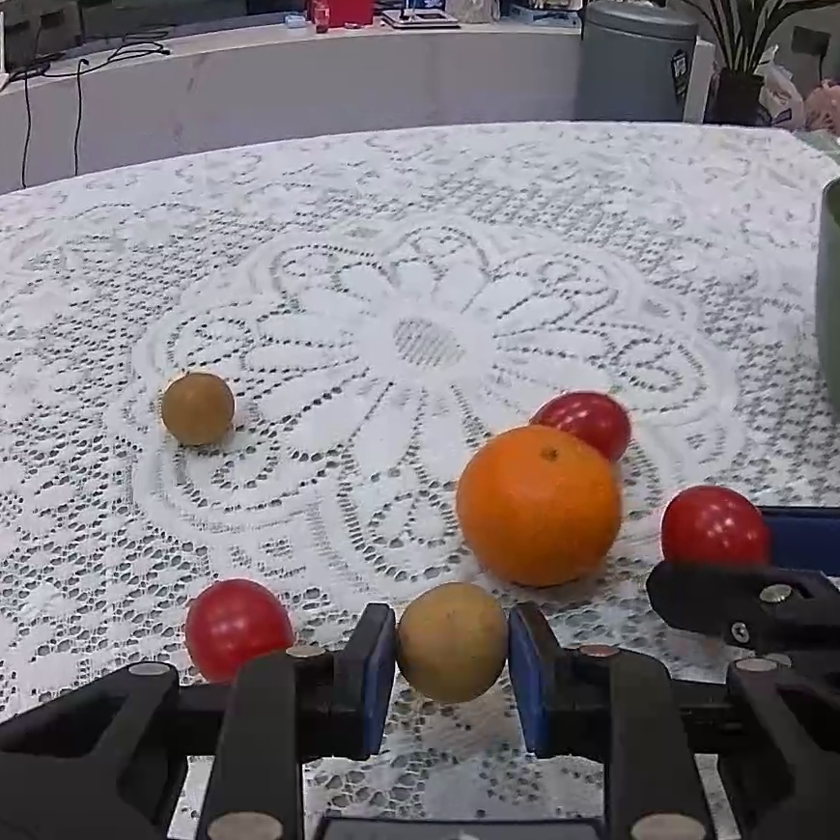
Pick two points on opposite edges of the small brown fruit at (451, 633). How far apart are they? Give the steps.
Real size: about 2.6 cm
Endpoints: (450, 582), (454, 704)
Apparent size = sqrt((454 - 450)^2 + (704 - 582)^2) = 122 px
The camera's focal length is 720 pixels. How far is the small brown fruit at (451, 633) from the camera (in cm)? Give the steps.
Distance = focal length * real size / apparent size = 720 * 2.6 / 122 = 15.3 cm
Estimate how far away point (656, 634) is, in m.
0.200
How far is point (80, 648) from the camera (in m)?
0.185
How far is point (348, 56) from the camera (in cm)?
136.4
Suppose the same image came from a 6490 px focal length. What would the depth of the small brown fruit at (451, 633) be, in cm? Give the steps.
Distance = focal length * real size / apparent size = 6490 * 2.6 / 122 = 138.3 cm
